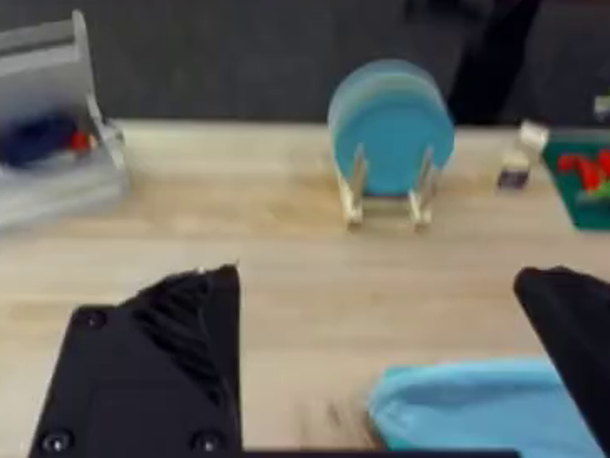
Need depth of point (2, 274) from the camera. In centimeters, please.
That's 52.3 cm.
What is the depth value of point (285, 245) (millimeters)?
Looks like 584 mm.
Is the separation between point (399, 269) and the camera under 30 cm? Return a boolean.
false
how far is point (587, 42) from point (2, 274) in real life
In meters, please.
Estimated: 2.837 m.
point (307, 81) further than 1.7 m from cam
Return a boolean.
true
